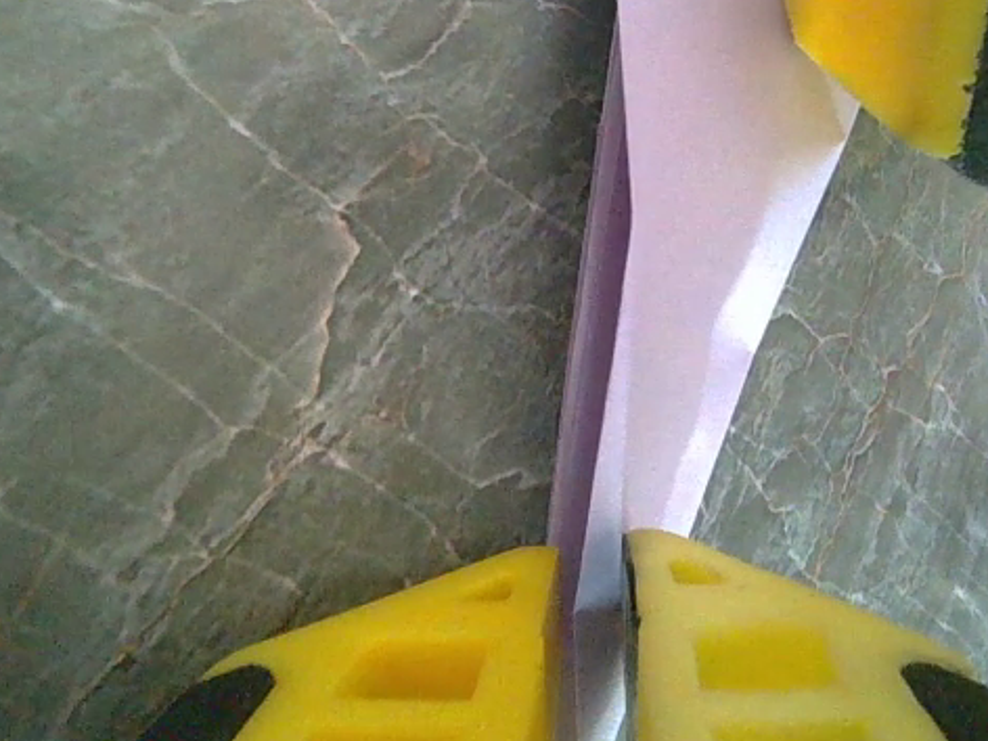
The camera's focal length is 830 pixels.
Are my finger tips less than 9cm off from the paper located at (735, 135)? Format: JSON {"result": true}
